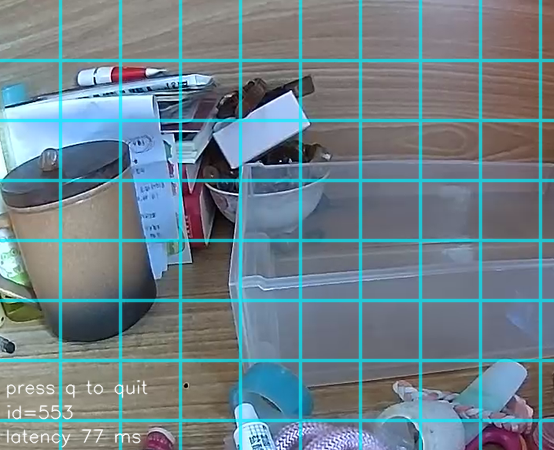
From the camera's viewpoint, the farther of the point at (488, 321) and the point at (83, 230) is the point at (83, 230).
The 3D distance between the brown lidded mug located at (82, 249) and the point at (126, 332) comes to 7 centimeters.
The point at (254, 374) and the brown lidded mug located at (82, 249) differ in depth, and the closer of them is the point at (254, 374).
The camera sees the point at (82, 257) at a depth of 28 centimeters.
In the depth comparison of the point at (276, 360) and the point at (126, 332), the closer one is the point at (276, 360).
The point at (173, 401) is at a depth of 26 centimeters.
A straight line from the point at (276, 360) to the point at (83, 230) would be 14 centimeters long.
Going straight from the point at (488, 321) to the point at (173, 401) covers 18 centimeters.
